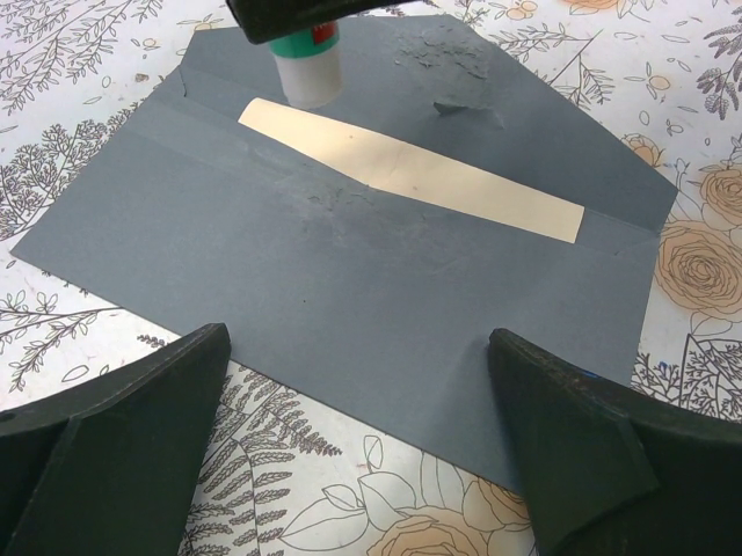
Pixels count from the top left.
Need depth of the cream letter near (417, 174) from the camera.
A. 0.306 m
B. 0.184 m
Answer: B
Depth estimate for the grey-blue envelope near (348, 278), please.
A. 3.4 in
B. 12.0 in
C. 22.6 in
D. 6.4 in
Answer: D
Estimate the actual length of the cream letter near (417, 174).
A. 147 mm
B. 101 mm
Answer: A
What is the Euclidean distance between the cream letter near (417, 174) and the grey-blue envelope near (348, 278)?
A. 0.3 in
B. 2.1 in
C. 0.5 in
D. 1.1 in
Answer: B
